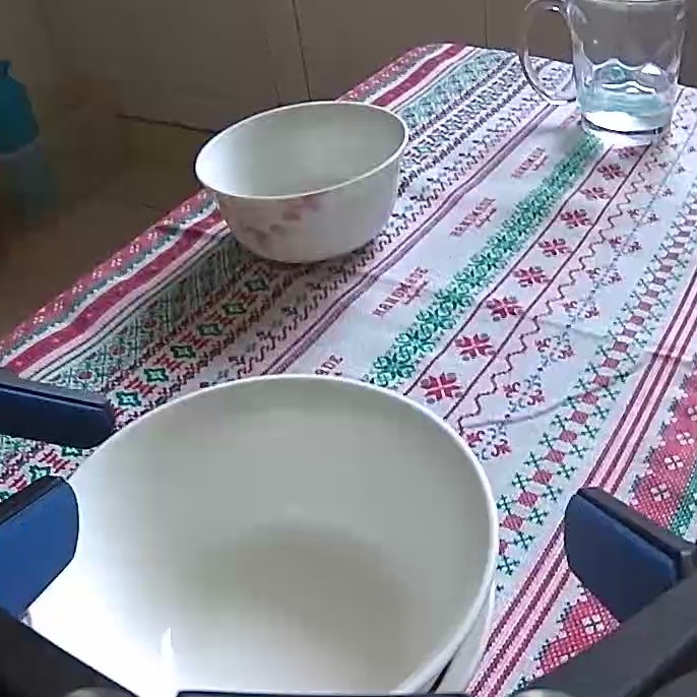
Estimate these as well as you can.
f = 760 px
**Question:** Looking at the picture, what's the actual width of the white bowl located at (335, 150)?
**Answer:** 8.8 centimeters

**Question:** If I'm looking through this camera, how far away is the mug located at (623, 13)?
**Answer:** 38.4 centimeters

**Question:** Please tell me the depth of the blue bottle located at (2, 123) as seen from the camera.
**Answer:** 155.1 centimeters

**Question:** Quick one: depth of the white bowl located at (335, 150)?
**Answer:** 41.5 centimeters

